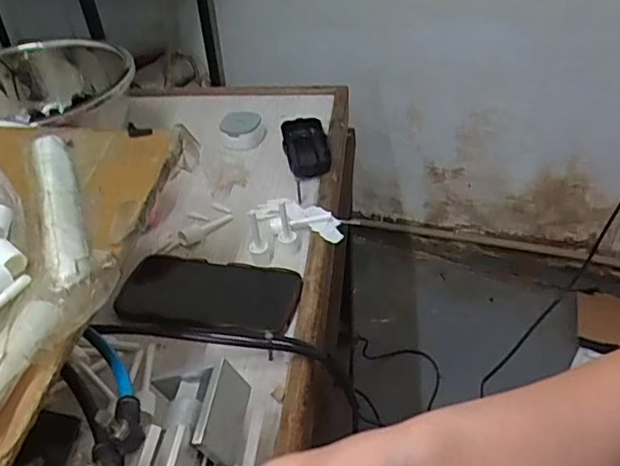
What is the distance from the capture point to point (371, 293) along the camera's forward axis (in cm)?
155.5

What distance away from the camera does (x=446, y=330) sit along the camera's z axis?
4.764 feet

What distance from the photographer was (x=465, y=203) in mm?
1591

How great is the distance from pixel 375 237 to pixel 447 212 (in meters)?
0.251

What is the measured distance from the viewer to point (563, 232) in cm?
148.9

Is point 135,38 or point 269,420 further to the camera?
point 135,38

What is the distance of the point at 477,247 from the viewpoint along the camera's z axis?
1.643 m

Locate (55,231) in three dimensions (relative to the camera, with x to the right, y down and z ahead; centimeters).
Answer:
(-16.9, -0.1, 38.3)

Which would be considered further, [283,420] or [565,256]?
[565,256]

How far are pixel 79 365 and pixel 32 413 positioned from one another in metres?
0.193

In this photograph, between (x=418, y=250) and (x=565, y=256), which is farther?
(x=418, y=250)

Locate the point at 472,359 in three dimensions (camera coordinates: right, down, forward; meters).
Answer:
(0.394, 0.306, 1.398)

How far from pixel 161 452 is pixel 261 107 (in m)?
0.612

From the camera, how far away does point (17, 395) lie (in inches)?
11.91

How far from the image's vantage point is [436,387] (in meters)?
1.386

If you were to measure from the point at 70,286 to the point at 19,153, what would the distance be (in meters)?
0.184

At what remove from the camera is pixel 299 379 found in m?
0.465

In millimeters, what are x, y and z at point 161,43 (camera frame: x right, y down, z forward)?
(-382, -487, 1485)

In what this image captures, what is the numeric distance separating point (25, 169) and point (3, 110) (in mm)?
365

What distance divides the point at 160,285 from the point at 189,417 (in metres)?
0.364

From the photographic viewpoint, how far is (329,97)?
0.878 metres

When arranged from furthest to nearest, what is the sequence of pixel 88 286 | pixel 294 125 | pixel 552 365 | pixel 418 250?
pixel 418 250, pixel 552 365, pixel 294 125, pixel 88 286

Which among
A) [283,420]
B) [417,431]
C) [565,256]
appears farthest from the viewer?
[565,256]
